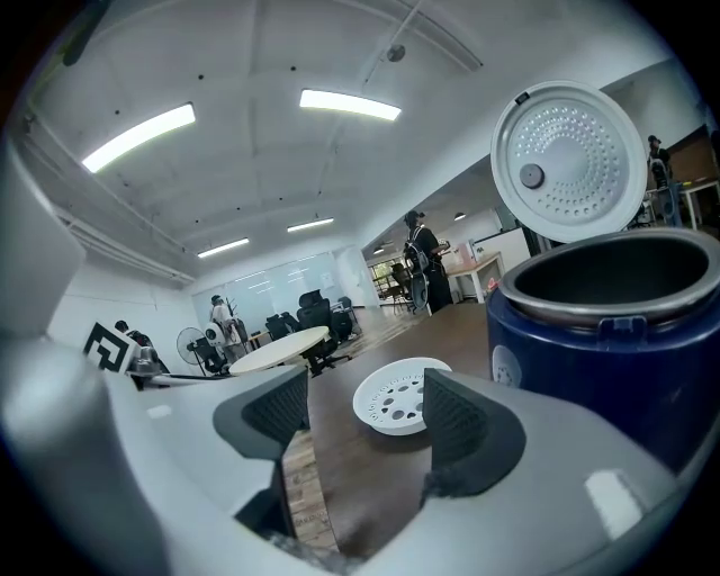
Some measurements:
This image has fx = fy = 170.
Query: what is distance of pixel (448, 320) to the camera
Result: Looks like 0.6m.
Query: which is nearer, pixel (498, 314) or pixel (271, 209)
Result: Pixel (498, 314), by the look of it.
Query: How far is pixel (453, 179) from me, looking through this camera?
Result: Around 2.4m.
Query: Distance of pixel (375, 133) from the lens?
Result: Roughly 2.6m from the viewpoint.
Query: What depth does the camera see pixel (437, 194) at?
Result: The camera is 2.9m from pixel (437, 194).
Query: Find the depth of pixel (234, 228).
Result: The camera is 3.9m from pixel (234, 228).
